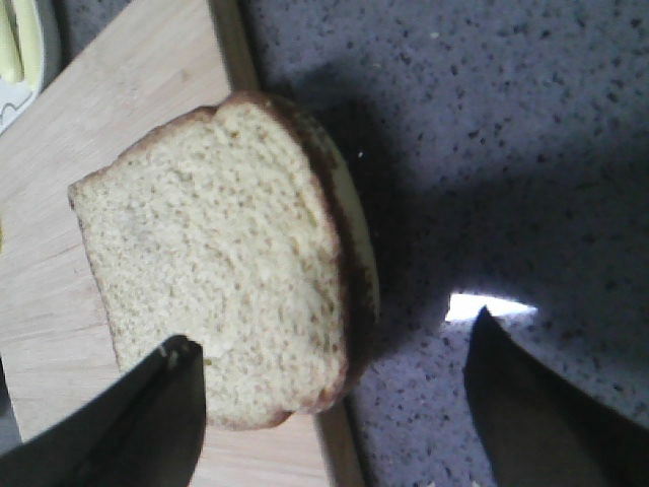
Prompt: Tell me: the spot at pixel (600, 397) or the bread at (218, 254), which is nearer the camera?
(a) the spot at pixel (600, 397)
(b) the bread at (218, 254)
Response: a

Prompt: Which of the spot at pixel (515, 172) or the spot at pixel (39, 391) is the shorter distance from the camera?
(a) the spot at pixel (515, 172)
(b) the spot at pixel (39, 391)
Response: a

Prompt: Find the depth of the spot at pixel (270, 392).
(a) 8cm
(b) 17cm
Response: b

Prompt: How far off is the spot at pixel (600, 397) from the bread at (218, 254)?
(a) 27cm
(b) 12cm
(c) 58cm
Response: b

